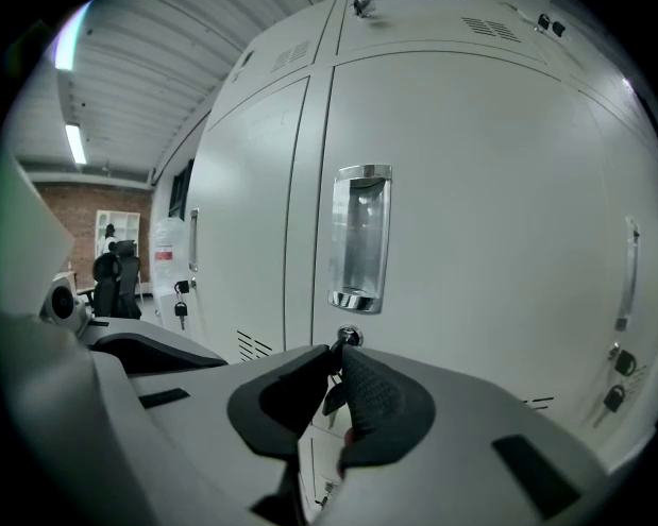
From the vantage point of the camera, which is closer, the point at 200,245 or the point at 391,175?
the point at 391,175

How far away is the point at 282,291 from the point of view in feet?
0.491

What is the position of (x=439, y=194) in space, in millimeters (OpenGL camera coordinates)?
(73, 46, -90)

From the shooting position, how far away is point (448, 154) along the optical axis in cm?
8.4

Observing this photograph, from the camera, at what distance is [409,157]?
3.79 inches

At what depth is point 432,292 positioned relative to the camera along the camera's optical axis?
0.095 metres

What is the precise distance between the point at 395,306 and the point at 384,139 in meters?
0.126

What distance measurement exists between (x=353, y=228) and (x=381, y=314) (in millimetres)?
66

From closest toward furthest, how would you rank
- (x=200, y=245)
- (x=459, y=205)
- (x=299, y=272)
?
(x=459, y=205) → (x=299, y=272) → (x=200, y=245)

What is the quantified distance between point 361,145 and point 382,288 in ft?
0.371

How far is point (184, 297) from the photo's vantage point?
0.934 ft

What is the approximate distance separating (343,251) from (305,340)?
0.295 ft

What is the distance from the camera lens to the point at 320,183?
12.8cm

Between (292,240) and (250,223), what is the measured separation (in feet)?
0.214

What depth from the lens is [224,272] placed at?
0.639 ft

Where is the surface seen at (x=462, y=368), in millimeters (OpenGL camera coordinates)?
(98, -77, -83)

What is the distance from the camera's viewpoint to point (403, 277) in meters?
0.103

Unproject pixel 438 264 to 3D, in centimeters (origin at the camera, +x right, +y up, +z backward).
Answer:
(7.1, 0.0, -9.3)

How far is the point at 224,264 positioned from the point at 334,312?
0.163 m

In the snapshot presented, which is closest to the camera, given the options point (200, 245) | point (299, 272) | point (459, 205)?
point (459, 205)

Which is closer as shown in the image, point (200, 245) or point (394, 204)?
point (394, 204)

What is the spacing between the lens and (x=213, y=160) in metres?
0.213
